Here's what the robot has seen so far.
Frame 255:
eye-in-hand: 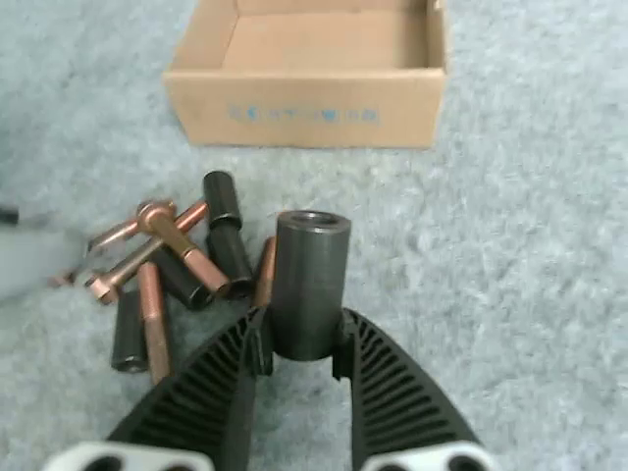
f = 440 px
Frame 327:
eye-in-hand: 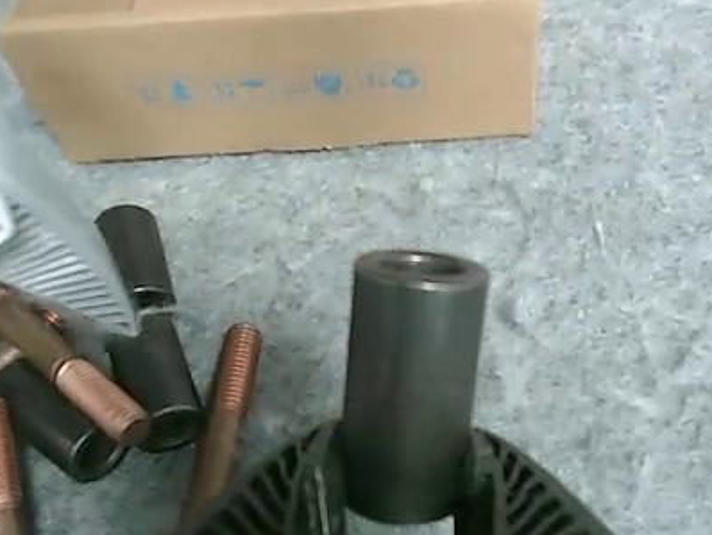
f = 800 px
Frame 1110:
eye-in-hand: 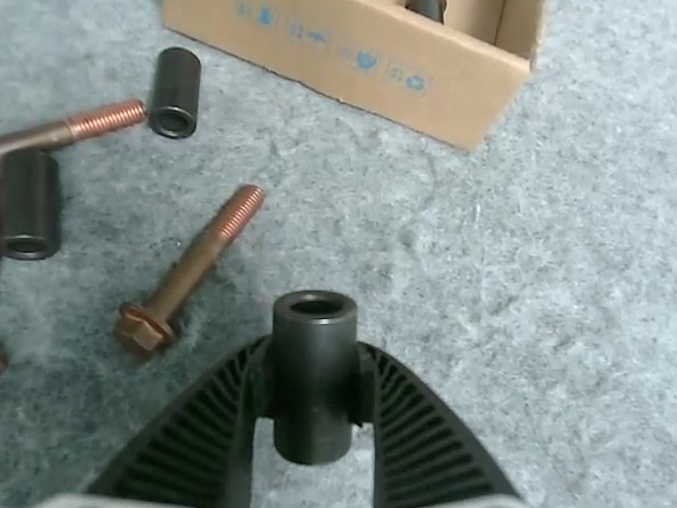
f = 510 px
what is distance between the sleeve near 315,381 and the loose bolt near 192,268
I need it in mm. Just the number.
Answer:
77
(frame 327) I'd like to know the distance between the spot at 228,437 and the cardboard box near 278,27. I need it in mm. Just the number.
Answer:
107
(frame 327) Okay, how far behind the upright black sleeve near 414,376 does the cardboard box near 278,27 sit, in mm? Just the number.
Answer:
112
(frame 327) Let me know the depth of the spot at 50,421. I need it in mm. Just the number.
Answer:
198
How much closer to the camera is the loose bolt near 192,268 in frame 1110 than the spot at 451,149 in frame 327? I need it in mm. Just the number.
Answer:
75
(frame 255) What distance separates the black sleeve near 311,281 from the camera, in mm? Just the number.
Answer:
108
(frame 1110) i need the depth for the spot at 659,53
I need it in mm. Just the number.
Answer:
307
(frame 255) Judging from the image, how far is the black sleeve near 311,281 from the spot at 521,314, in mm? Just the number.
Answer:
132
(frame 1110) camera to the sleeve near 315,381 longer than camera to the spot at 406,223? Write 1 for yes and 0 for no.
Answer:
0
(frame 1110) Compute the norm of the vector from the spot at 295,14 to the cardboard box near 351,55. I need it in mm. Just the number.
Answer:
27
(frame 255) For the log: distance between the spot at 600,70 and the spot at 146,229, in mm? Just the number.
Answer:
294
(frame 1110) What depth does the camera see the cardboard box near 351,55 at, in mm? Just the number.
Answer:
210
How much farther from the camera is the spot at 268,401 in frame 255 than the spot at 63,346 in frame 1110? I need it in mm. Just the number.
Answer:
27
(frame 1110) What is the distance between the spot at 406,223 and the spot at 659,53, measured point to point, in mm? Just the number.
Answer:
217
